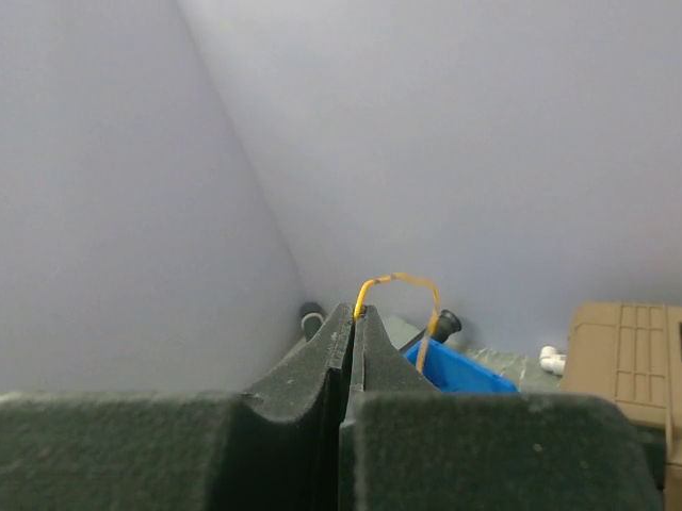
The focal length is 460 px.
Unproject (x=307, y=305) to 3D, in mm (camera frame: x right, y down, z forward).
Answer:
(-86, 130, 1229)

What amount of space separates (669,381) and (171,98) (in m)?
0.936

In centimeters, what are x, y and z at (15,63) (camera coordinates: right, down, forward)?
(-48.5, -28.8, 71.8)

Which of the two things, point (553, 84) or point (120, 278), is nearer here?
point (553, 84)

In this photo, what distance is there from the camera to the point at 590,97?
1.940ft

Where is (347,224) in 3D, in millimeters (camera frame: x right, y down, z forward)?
(17, -68, 1000)

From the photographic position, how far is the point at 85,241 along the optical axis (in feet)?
2.663

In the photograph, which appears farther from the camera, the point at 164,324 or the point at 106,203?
the point at 164,324

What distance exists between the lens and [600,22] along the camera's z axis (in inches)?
21.31

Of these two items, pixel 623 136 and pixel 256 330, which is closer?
pixel 623 136

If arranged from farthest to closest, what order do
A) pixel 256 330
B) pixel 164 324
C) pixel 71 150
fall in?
pixel 256 330 > pixel 164 324 > pixel 71 150

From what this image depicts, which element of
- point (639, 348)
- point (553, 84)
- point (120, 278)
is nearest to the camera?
point (639, 348)

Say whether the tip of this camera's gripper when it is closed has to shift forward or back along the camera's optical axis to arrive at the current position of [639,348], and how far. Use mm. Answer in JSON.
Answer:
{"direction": "forward", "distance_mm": 419}

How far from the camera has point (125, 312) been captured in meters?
0.872

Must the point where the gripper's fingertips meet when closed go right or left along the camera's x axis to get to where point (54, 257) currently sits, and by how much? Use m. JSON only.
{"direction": "left", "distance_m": 0.466}

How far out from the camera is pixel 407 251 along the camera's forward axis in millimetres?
944

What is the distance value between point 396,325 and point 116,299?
0.560 meters

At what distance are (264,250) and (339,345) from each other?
1.038 metres

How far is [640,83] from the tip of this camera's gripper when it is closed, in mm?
593

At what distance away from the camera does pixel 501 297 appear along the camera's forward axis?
86.3 centimetres

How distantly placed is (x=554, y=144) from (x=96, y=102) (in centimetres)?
74.9

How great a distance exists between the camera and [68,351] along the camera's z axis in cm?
80.1

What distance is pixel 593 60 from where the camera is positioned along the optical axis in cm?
56.7

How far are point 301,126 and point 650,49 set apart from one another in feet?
1.977

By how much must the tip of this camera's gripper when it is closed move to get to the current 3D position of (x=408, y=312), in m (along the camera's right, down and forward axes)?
(0.149, 0.110, 0.886)

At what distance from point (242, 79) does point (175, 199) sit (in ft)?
0.909

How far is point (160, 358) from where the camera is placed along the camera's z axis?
933 millimetres
